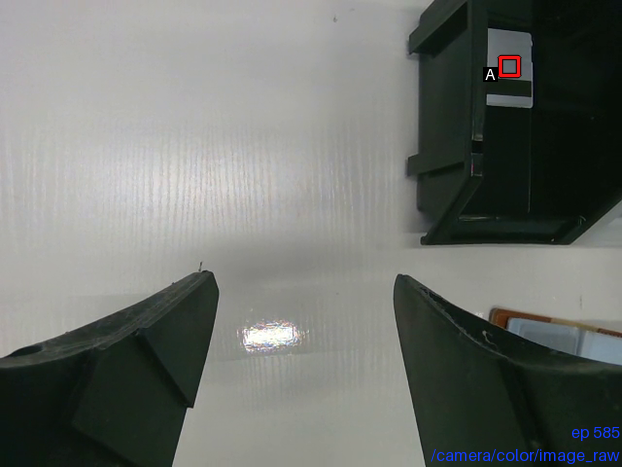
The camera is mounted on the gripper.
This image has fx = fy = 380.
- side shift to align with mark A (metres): 0.152 to the right
